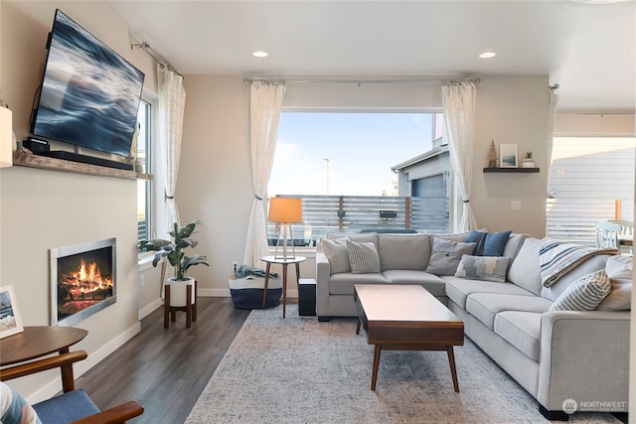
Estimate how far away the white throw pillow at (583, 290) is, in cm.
224.4
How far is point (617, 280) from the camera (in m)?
2.23
